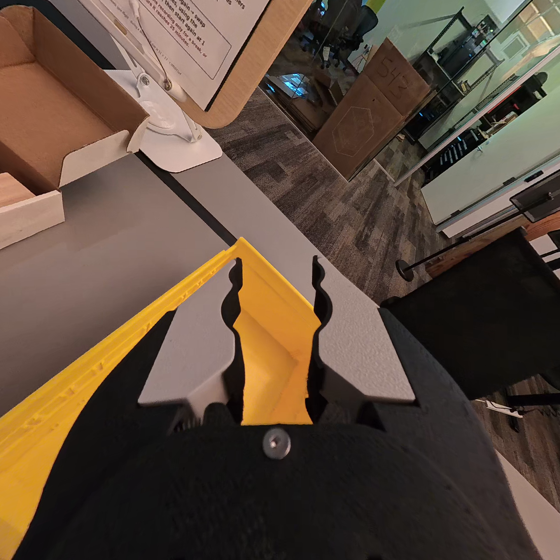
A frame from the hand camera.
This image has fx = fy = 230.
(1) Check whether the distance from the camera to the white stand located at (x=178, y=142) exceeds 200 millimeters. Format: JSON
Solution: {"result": true}
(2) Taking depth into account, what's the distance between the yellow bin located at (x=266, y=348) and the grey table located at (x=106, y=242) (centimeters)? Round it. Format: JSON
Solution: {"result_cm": 26}
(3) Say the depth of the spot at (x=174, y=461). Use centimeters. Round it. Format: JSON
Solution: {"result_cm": 5}
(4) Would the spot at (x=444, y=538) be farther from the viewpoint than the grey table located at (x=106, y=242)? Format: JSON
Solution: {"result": false}
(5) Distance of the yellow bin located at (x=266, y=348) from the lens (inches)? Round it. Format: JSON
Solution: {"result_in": 14}
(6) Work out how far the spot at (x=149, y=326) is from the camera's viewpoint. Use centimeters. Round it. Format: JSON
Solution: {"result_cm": 22}
